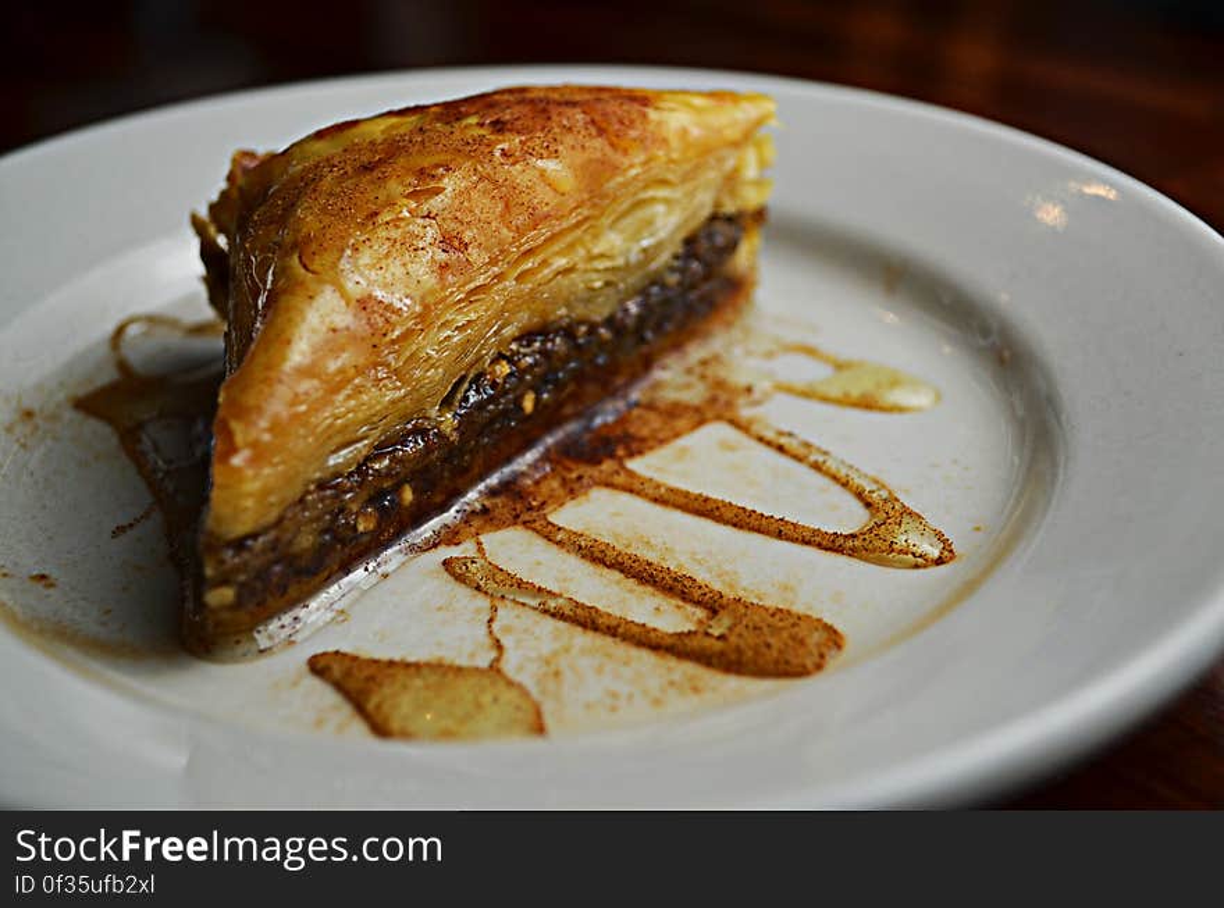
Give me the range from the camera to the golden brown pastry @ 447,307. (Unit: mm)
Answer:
Around 207 mm
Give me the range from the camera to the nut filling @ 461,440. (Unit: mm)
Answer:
Around 217 mm
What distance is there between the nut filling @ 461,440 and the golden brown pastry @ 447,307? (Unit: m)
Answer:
Around 0.017 m
